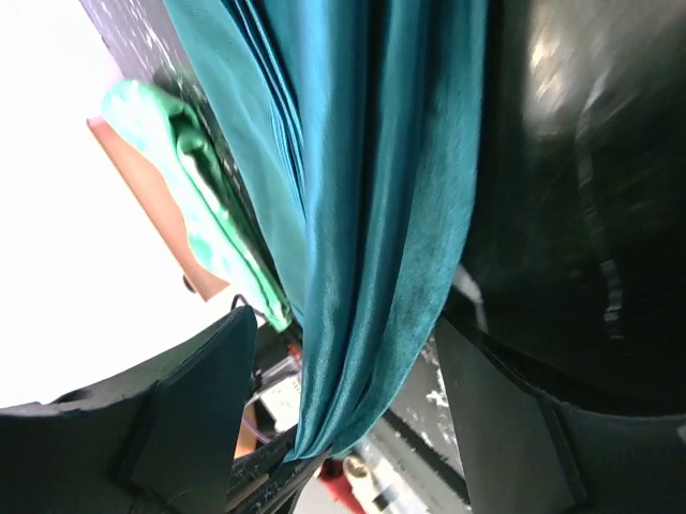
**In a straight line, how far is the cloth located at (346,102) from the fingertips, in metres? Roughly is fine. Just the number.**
0.08

